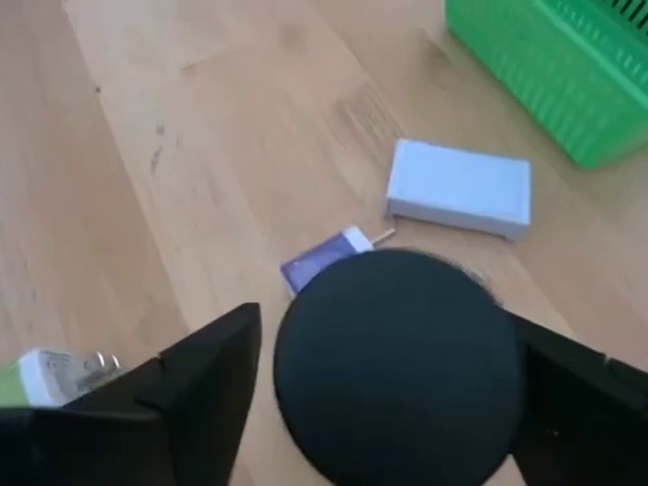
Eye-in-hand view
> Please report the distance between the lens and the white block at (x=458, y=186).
8 in
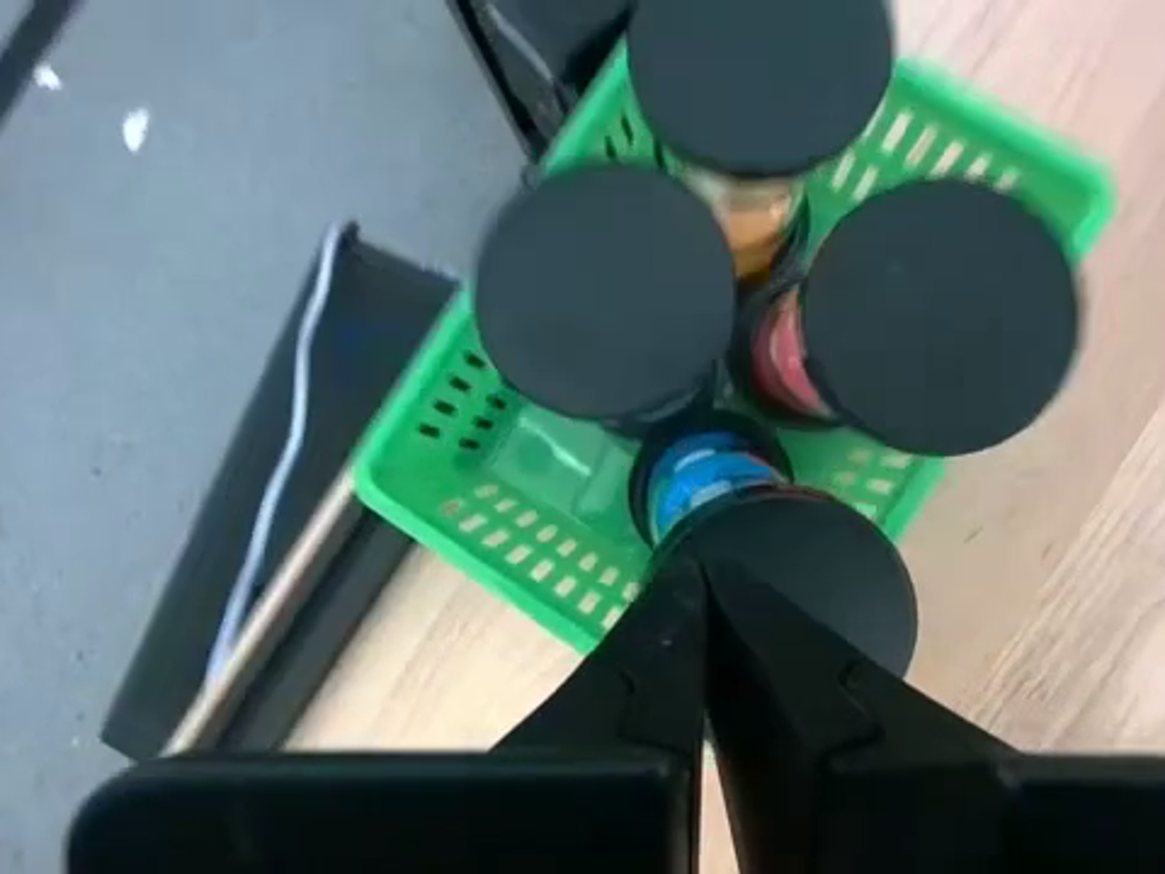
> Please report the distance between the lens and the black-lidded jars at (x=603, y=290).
5 in
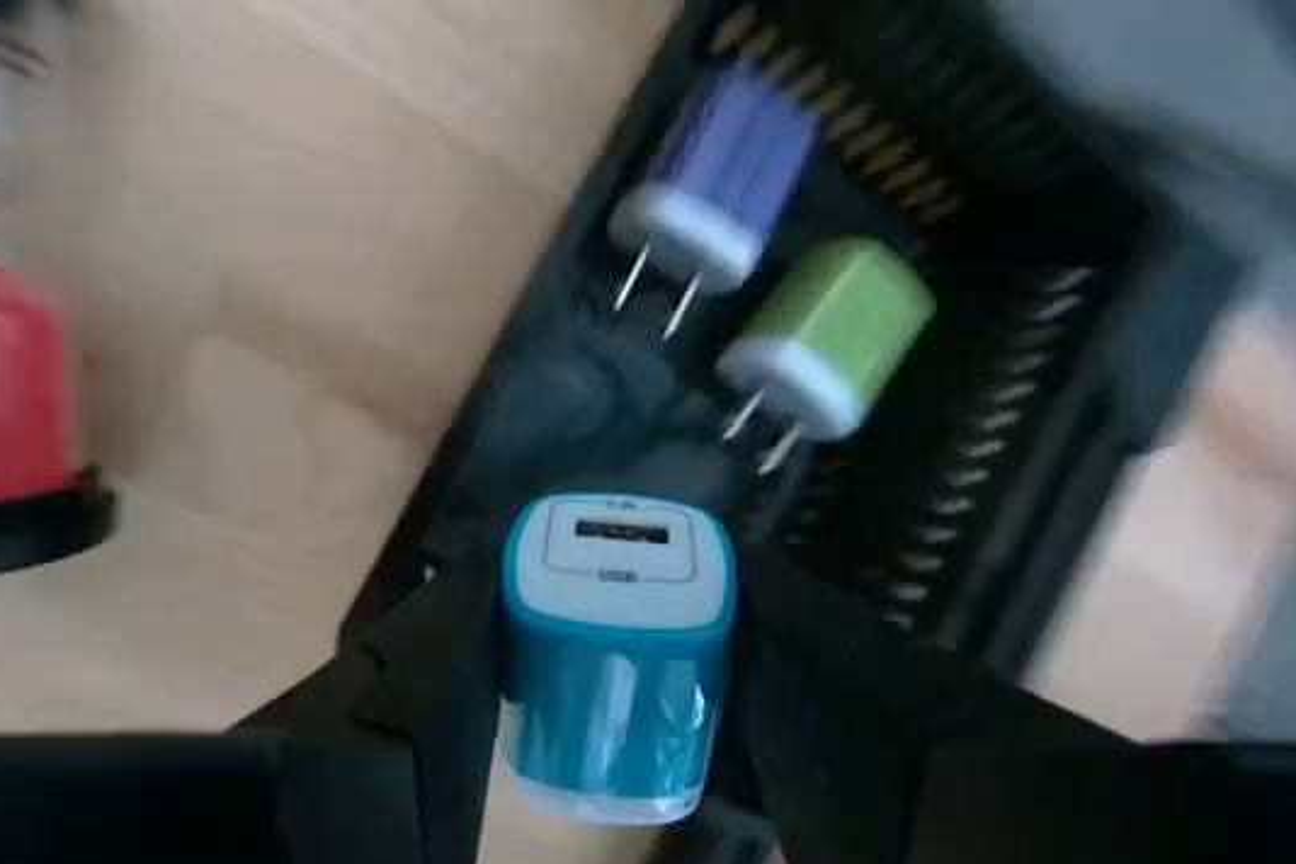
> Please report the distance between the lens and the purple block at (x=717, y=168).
6 in
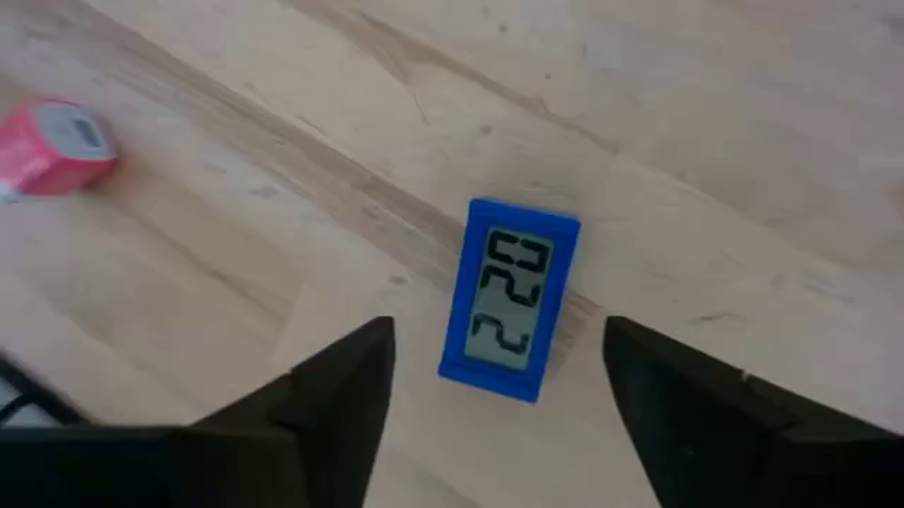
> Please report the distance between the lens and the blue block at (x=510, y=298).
6 in
